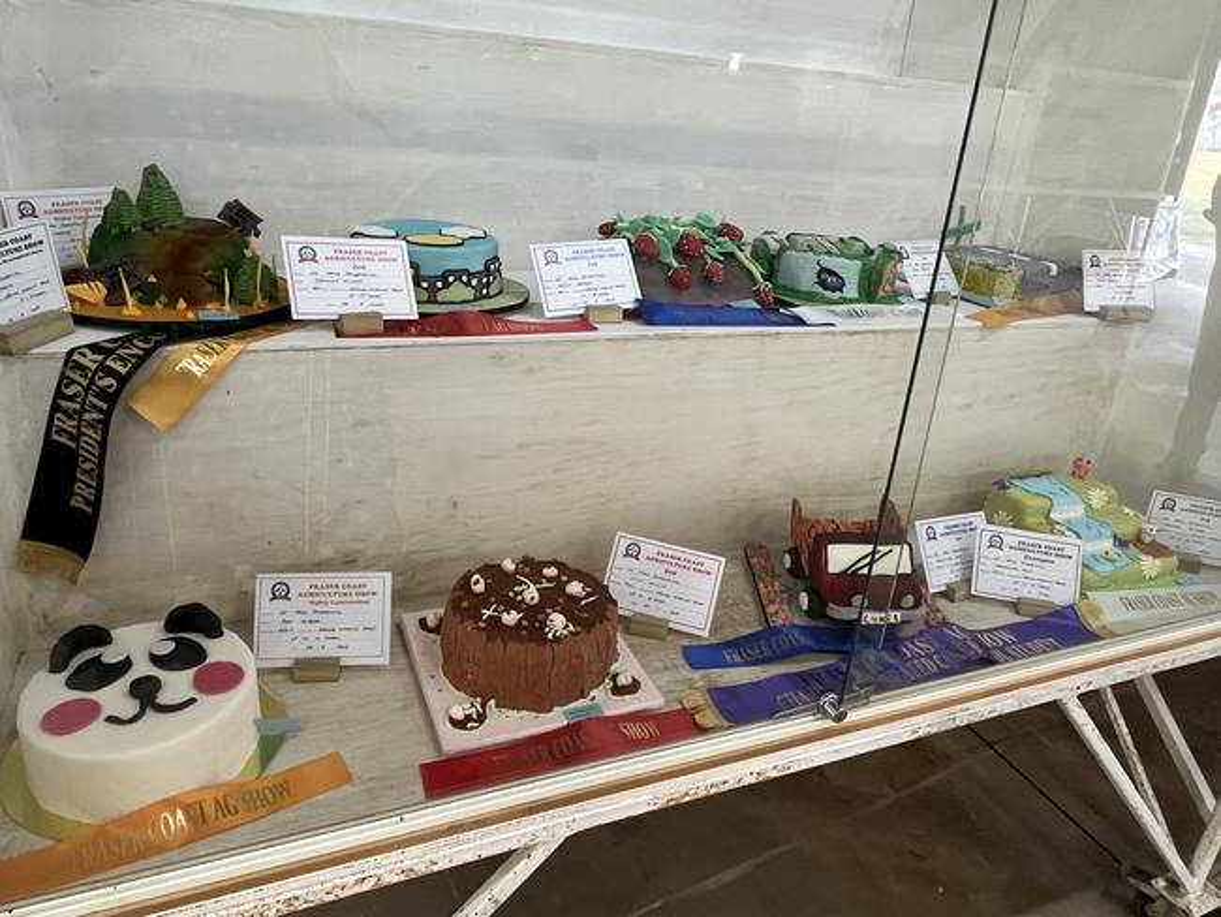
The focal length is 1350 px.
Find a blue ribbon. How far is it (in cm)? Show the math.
Pixel: (900, 666)
Endpoints: (712, 703), (1081, 624)
Size in the image = √((1081 − 712)² + (703 − 624)²) = 377 px
Real size ≈ 43.6 cm
Depth = focal length × real size / size in the image = 1350 × 43.6 / 377 = 156.1 cm
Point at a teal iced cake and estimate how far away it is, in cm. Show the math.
Pixel: (451, 264)
Endpoints: (357, 226), (525, 303)
Size in the image = √((525 − 357)² + (303 − 226)²) = 185 px
Real size ≈ 22.0 cm
Depth = focal length × real size / size in the image = 1350 × 22.0 / 185 = 160.5 cm
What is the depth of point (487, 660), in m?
1.416
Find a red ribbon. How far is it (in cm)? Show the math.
Pixel: (555, 750)
Endpoints: (423, 780), (694, 720)
Size in the image = √((694 − 423)² + (780 − 720)²) = 278 px
Real size ≈ 28.2 cm
Depth = focal length × real size / size in the image = 1350 × 28.2 / 278 = 136.9 cm
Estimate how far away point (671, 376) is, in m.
1.685
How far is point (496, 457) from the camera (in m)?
1.632
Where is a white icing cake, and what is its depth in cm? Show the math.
Pixel: (138, 714)
Endpoints: (25, 763), (252, 664)
Size in the image = √((252 − 25)² + (763 − 664)²) = 248 px
Real size ≈ 23.3 cm
Depth = focal length × real size / size in the image = 1350 × 23.3 / 248 = 126.8 cm
